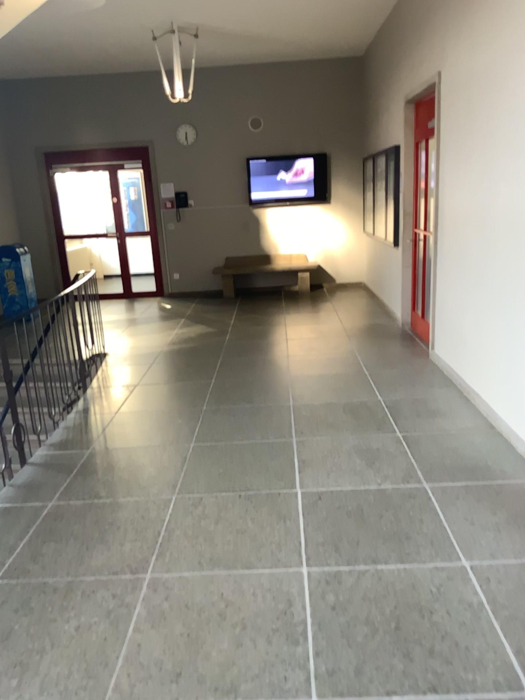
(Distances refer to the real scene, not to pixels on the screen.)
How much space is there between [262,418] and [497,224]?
2059 mm

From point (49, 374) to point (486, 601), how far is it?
378 centimetres

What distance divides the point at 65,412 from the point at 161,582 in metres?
2.22

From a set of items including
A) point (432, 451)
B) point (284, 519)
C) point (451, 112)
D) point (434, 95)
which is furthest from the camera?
point (434, 95)

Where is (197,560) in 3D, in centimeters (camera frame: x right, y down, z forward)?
(-30, 97, 263)

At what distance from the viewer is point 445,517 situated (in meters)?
2.85

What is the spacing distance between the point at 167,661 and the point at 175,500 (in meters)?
1.13

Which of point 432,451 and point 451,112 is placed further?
point 451,112

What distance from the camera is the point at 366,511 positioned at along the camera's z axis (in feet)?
9.64

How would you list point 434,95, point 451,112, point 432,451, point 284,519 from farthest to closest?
point 434,95 > point 451,112 > point 432,451 > point 284,519

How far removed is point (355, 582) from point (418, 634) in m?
0.35

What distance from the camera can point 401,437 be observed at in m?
3.77

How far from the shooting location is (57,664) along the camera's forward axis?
2086mm

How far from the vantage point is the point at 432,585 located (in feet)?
7.78

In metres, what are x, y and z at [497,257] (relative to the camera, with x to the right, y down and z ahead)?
(1.50, -0.58, 3.72)

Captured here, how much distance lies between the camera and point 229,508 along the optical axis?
9.98ft

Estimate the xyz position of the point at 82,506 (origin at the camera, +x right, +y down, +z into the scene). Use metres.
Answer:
(-0.99, 0.86, 3.16)

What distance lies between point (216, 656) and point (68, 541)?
111cm

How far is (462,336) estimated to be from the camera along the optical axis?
14.6 ft

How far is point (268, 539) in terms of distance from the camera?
109 inches

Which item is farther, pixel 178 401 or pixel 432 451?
pixel 178 401

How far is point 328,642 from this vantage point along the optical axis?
6.94 feet
